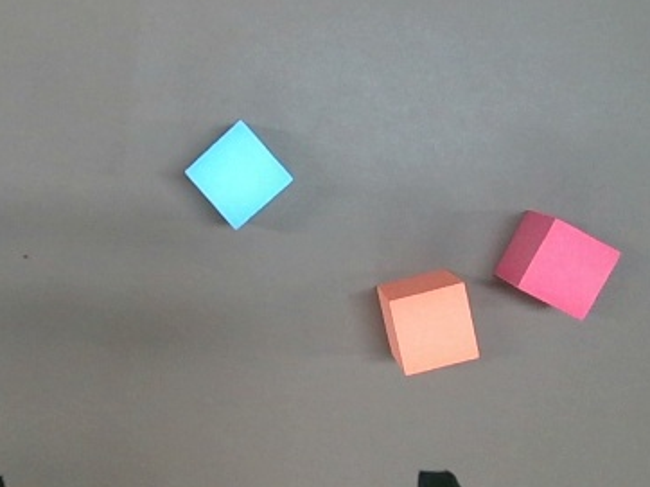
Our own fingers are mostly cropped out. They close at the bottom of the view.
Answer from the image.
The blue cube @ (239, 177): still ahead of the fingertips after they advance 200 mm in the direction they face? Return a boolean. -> True
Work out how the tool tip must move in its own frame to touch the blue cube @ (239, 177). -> 1 mm to the left, then 59 mm up, then 374 mm forward
